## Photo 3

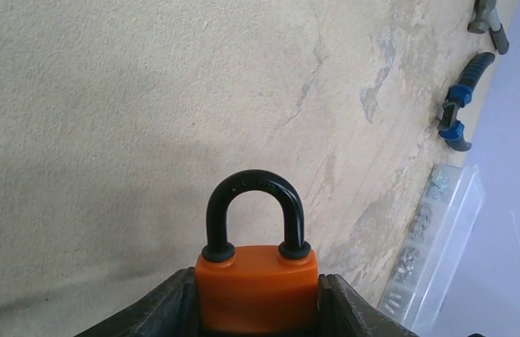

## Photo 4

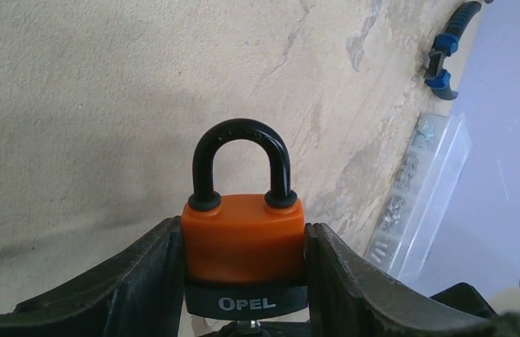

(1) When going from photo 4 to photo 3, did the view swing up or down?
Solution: up
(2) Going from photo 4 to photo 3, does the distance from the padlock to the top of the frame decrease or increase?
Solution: increase
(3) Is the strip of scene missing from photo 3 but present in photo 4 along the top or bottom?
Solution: bottom
